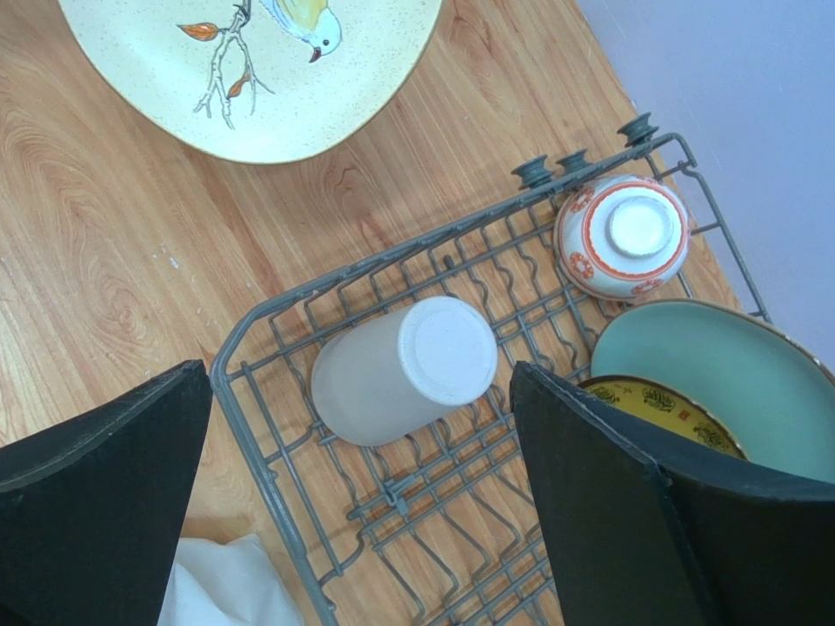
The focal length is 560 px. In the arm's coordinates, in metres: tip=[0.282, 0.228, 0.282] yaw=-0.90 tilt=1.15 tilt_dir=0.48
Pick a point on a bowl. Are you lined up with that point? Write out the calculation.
Bowl: at (686, 344)
Where the gripper would land if it went straight down: (221, 419)
Offset right in the picture ≈ 0.306 m
Offset up in the picture ≈ 0.051 m
Picture right, in the arm's axes = (cos(yaw), sin(yaw)) = (cos(-0.90), sin(-0.90)) = (0.622, -0.783)
Picture up, in the arm's axes = (-sin(yaw), cos(yaw)) = (0.783, 0.622)
Move = offset right * picture right + offset up * picture up = 0.306 * (0.622, -0.783) + 0.051 * (0.783, 0.622) = (0.230, -0.208) m
New position = tip + move = (0.282, 0.228) + (0.230, -0.208) = (0.512, 0.020) m
Length of the move = sqrt(0.230^2 + (-0.208)^2) = 0.310 m
Lined up (within 0.02 m)? 0.310 >= 0.02, so no
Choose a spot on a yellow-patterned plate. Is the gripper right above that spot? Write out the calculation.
Yellow-patterned plate: at (644, 398)
Where the gripper would land if it went straight down: (221, 419)
Offset right in the picture ≈ 0.286 m
Offset up in the picture ≈ 0.014 m
Picture right, in the arm's axes = (cos(yaw), sin(yaw)) = (cos(-0.90), sin(-0.90)) = (0.622, -0.783)
Picture up, in the arm's axes = (-sin(yaw), cos(yaw)) = (0.783, 0.622)
Move = offset right * picture right + offset up * picture up = 0.286 * (0.622, -0.783) + 0.014 * (0.783, 0.622) = (0.189, -0.215) m
New position = tip + move = (0.282, 0.228) + (0.189, -0.215) = (0.471, 0.013) m
Length of the move = sqrt(0.189^2 + (-0.215)^2) = 0.286 m
Lined up (within 0.02 m)? 0.286 >= 0.02, so no
